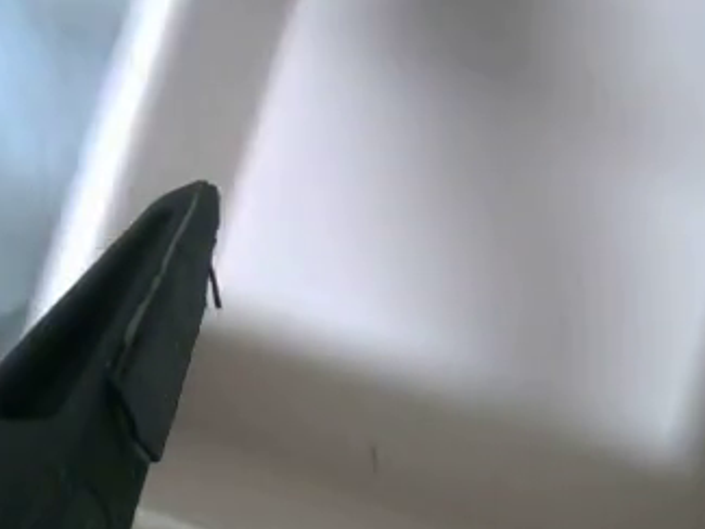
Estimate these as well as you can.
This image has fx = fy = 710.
Can you tell how far the surface at x=619, y=467 is from the camera (millimetres)?
Answer: roughly 406 mm
Could you figure out which of the surface at x=437, y=272 and the surface at x=150, y=120 is farther away?
Answer: the surface at x=437, y=272
The surface at x=280, y=311 — depth (millimetres)?
Answer: roughly 444 mm
For the surface at x=235, y=35 and the surface at x=404, y=434, whose distance to the camera is larger?
Answer: the surface at x=404, y=434
How far is the surface at x=437, y=272 to the surface at x=235, y=35 (millimetres)?
Answer: roughly 174 mm
How far is the surface at x=573, y=521 from where the picture was taken (millimetres)?
Answer: roughly 413 mm
